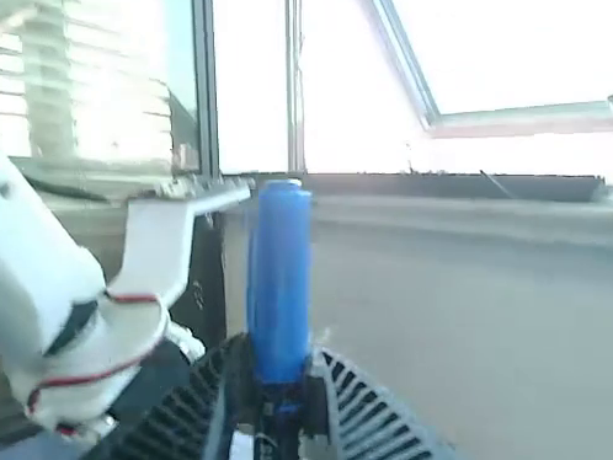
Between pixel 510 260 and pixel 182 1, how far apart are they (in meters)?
0.58

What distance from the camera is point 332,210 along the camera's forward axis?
59.8cm

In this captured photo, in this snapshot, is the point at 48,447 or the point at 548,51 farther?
the point at 548,51

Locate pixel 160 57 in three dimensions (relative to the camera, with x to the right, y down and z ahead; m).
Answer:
(-0.207, -0.246, 0.803)

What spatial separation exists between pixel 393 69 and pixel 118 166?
465 millimetres

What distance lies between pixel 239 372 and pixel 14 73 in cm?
69.6

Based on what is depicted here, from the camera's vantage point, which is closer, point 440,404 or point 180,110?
point 440,404

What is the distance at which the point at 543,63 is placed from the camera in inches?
30.72

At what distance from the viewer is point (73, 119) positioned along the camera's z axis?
72.9cm

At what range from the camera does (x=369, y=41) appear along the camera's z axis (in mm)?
901

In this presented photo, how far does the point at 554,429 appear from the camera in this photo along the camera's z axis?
1.552 feet

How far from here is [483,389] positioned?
1.689 ft

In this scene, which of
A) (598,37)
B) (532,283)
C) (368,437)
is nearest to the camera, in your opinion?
(368,437)

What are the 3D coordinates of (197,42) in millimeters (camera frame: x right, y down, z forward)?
(-151, -261, 786)

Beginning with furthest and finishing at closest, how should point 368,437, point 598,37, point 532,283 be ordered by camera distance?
point 598,37
point 532,283
point 368,437

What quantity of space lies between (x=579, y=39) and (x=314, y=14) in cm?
37.1

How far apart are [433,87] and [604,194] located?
1.795 feet

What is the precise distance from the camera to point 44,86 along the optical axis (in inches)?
27.80

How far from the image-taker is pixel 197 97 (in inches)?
31.51

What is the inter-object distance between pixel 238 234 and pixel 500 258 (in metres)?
0.36

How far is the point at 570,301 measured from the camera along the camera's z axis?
453 millimetres

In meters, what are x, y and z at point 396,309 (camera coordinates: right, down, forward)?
(0.094, 0.083, 0.572)

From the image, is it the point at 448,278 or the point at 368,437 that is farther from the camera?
the point at 448,278
